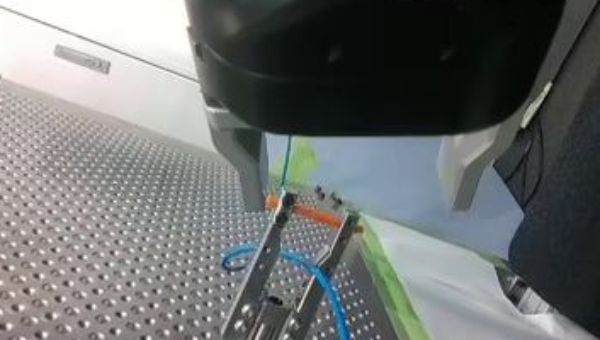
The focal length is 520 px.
Which would the camera see as farther away: the point at (306,196) or the forked clip near (257,274)?
point at (306,196)
Find the depth of the point at (390,257). (Unit: cm) Leave out the unit.
69.0
i need the depth for the point at (213,187)
(Unit: cm) Leave out the unit.
66.9
How much further from the lens than the point at (77,143) is the point at (55,75) in cm? Leave out the unit.
55.4
Could you tell me how far apart the forked clip near (257,274) and the point at (55,75) really are in cm? Leave out the unit.
115.2
What depth would a depth sensor at the camera report for the point at (106,235) in cm? Leave out the unit.
45.5
What's the distance from my viewpoint to the point at (272,175) in cm? Leave out the unit.
83.7
